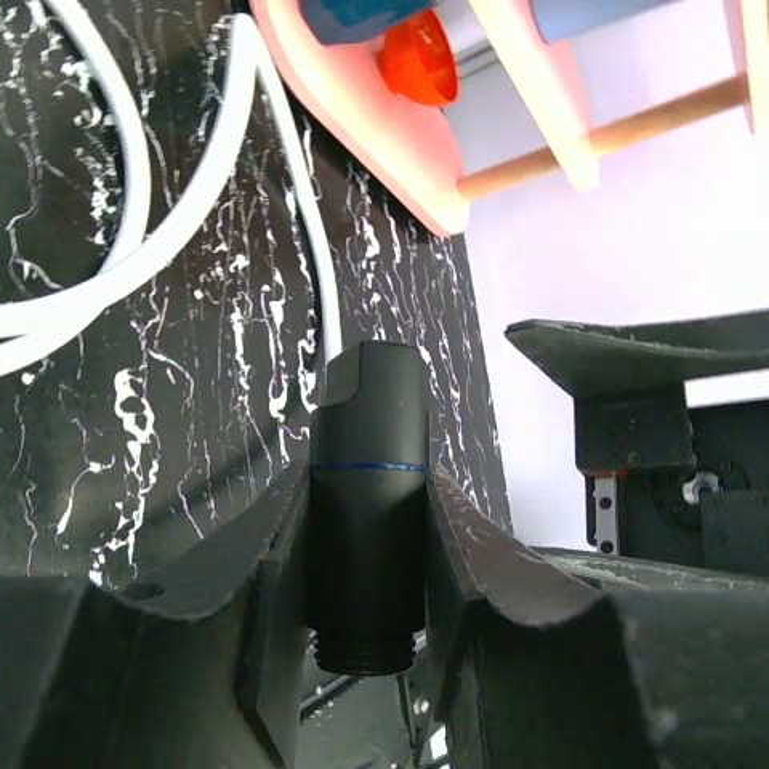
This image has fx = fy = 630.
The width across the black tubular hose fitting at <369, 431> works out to 2.1 cm.
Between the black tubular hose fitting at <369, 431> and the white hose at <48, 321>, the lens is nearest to the black tubular hose fitting.
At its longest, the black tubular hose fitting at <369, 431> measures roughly 6.3 cm.
